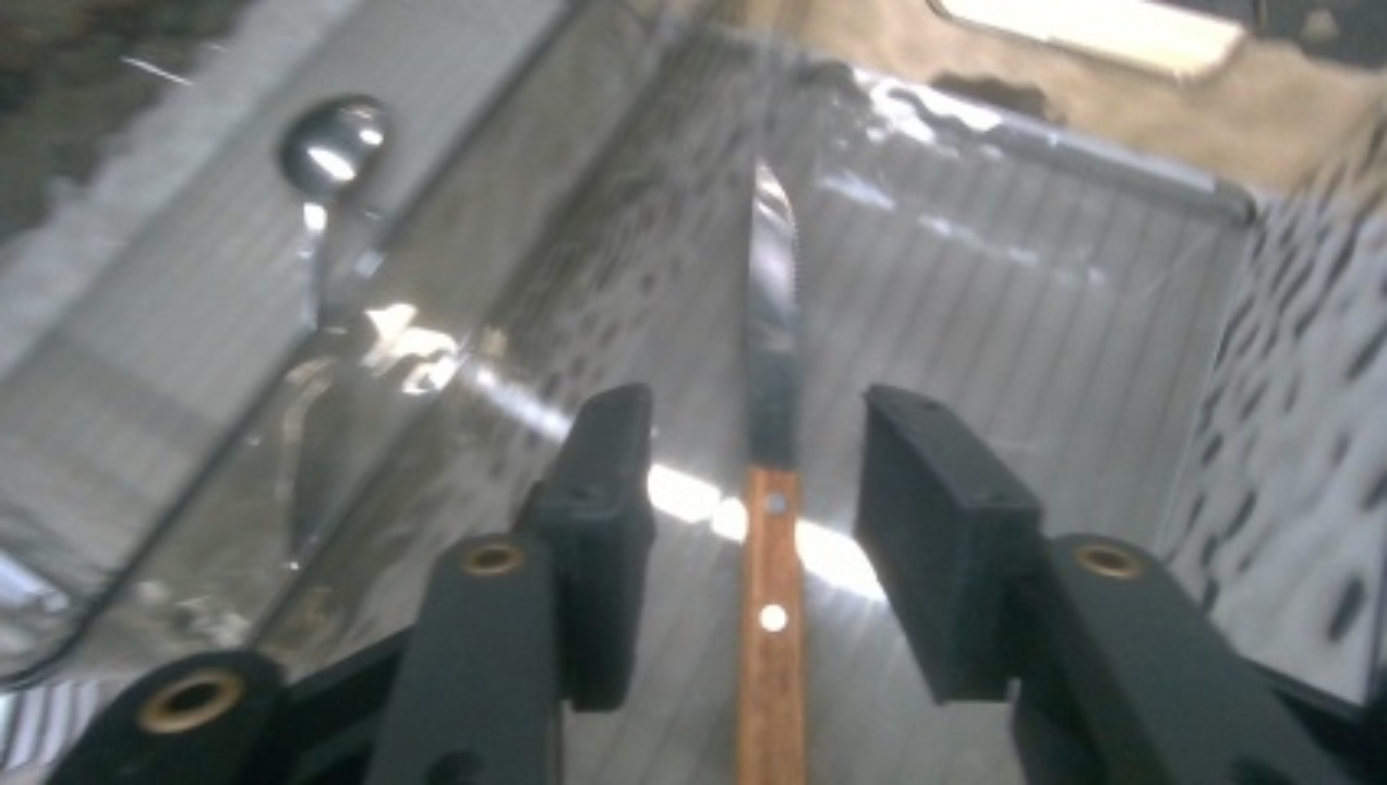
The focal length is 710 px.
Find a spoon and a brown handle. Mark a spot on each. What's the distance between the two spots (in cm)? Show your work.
Spoon: at (335, 139), depth: about 25.2 cm
Brown handle: at (773, 574), depth: about 17.2 cm
Offset in the image plane: about 19.9 cm
Depth offset = 25.2 - 17.2 = 8.0 cm
Straight-line distance = sqrt(offset in the image plane^2 + depth offset^2) = sqrt(19.9^2 + 8.0^2) = 21.4 cm
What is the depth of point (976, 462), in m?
0.08
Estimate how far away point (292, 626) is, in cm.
16.8
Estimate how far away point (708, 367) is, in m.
0.21
